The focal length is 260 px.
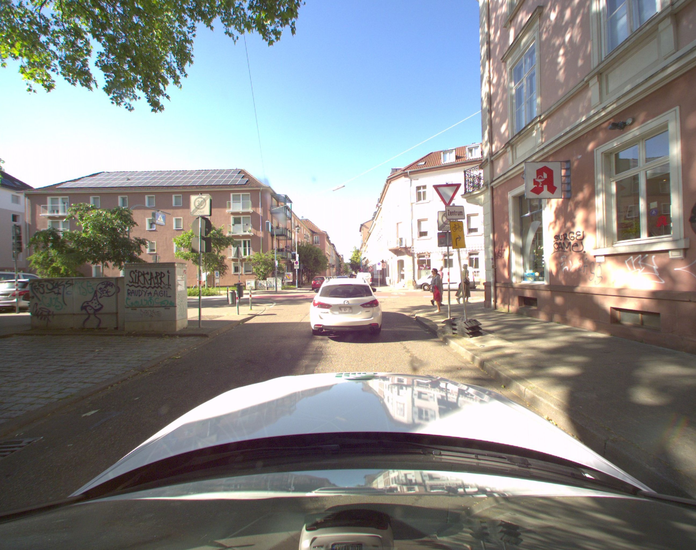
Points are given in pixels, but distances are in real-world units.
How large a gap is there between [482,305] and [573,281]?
433 centimetres

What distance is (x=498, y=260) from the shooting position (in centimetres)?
872

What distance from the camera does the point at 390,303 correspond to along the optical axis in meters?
13.3

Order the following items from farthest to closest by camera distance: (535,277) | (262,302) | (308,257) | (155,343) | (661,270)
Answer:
(308,257), (262,302), (535,277), (155,343), (661,270)

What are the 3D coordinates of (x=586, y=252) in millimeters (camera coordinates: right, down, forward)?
(4913, -440, 5466)

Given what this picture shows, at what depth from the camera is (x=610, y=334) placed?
487 centimetres

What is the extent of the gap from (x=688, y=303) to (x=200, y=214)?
1038 cm

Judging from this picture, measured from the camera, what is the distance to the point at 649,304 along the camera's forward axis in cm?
430

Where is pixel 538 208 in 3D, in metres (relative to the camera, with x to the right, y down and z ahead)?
(5.05, -1.74, 7.08)

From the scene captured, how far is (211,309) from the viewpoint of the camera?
11323 millimetres

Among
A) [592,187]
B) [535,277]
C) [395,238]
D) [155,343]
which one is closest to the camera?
[592,187]

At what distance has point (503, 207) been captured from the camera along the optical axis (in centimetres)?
841

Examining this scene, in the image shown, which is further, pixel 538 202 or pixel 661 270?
pixel 538 202

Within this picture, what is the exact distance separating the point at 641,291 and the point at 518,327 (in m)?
2.20

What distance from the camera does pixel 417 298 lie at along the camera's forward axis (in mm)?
15490

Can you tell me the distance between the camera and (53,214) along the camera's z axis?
105 feet

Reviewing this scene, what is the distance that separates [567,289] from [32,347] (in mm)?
11947

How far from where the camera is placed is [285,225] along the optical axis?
132ft

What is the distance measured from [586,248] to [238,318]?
9.87m

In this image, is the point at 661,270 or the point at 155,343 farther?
the point at 155,343

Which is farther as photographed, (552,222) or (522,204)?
(522,204)

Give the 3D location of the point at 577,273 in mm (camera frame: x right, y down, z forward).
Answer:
(4925, 1, 5720)

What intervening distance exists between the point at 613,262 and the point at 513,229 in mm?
3228
